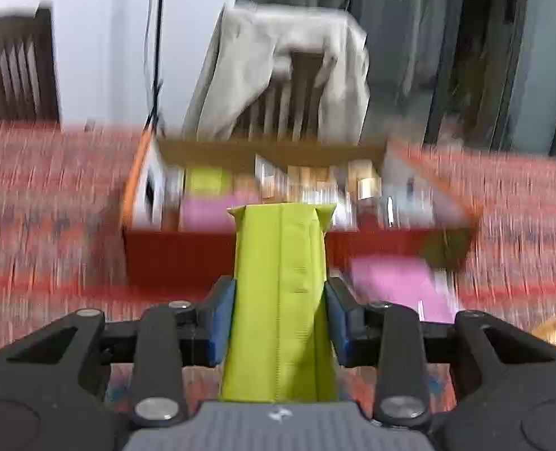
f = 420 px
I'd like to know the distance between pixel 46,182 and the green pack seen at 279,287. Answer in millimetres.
Roughly 460 mm in a straight line.
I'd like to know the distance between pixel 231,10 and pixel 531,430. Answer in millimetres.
Roughly 1346 mm in a straight line.
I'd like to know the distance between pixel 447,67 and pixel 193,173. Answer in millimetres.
Roughly 1969 mm in a straight line.
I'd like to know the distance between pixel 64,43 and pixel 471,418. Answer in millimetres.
Roughly 1486 mm in a straight line.
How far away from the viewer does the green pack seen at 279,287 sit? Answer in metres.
About 0.139 m.
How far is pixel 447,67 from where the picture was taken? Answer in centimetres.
Around 201.1 cm.
